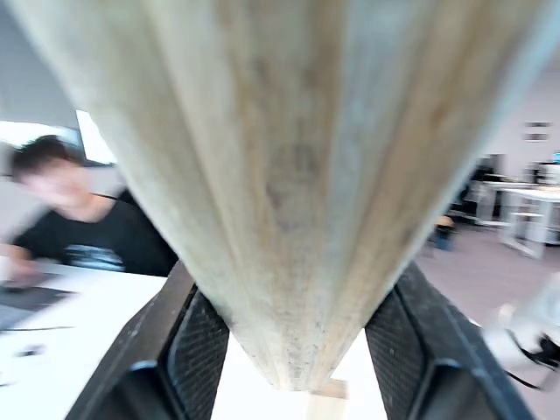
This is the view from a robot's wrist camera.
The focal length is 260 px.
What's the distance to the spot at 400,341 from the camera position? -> 2.4 inches
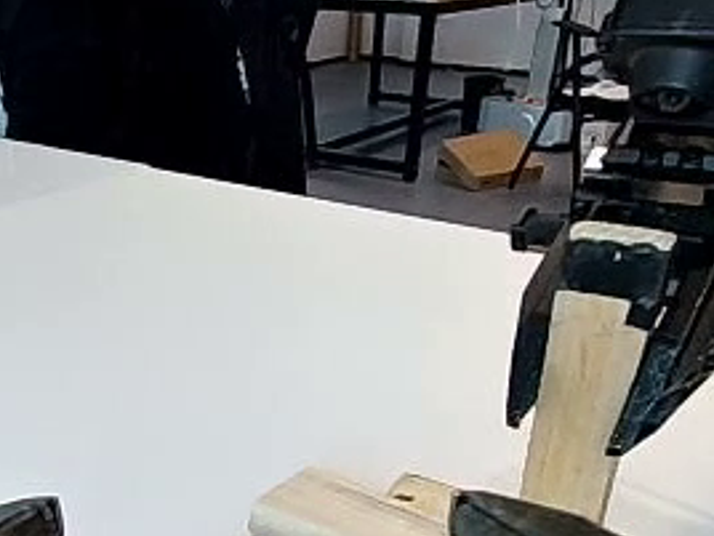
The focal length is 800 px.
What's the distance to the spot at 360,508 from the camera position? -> 11.8 inches
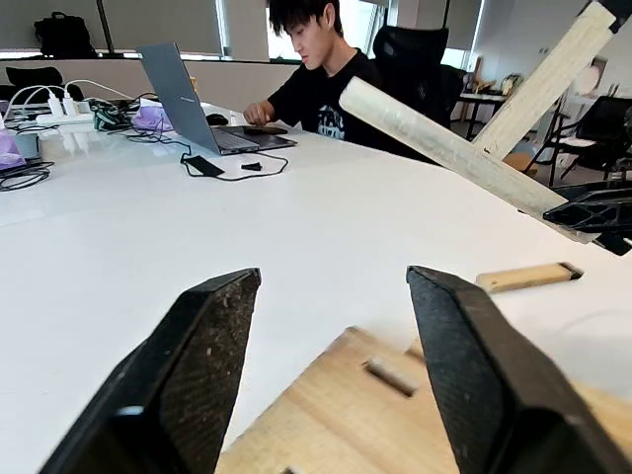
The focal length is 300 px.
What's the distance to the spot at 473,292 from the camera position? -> 2.8 inches
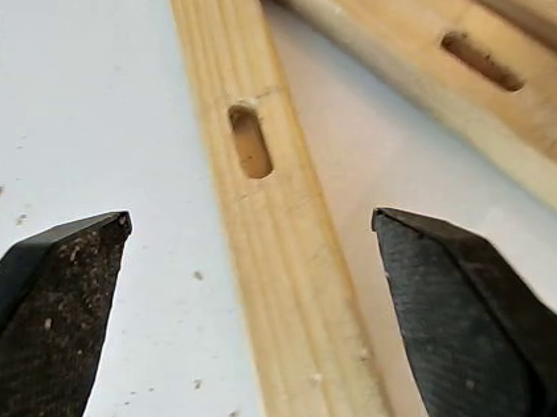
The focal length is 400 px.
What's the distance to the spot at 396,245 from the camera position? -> 3.6 inches
